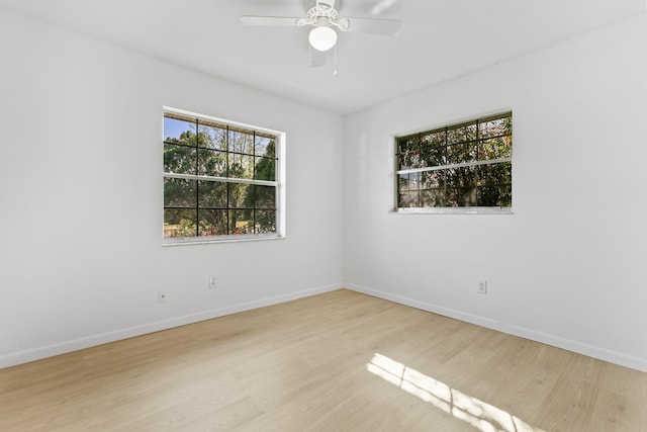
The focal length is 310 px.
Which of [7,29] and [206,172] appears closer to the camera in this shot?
[7,29]

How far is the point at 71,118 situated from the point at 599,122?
422cm

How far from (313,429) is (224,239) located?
2289mm

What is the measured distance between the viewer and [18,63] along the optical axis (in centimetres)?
227

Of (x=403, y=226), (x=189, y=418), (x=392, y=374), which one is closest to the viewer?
(x=189, y=418)

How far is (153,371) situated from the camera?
2.17m

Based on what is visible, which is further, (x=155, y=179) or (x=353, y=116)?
(x=353, y=116)

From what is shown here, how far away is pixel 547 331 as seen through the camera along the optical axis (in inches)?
104

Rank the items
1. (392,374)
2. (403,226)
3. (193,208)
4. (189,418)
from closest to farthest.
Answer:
(189,418), (392,374), (193,208), (403,226)

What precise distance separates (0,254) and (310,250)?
2944mm

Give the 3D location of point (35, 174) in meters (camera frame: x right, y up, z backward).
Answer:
(-2.20, 0.32, -2.34)

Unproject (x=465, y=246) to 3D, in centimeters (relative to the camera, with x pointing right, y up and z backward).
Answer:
(150, -32, -322)

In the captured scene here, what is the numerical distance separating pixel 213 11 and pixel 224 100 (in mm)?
1165

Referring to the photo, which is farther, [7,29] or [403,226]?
[403,226]

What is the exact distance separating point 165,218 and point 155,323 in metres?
1.00

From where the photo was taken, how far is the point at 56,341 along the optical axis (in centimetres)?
241

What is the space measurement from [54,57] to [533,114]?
4.04 meters

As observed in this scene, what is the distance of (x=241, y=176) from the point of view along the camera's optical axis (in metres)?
3.61

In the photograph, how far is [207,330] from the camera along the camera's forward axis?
2.94 meters

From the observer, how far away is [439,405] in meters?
1.80

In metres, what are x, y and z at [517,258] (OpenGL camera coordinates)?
(1.80, -0.40, -2.85)

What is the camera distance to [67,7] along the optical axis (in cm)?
220

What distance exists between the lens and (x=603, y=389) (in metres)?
1.96
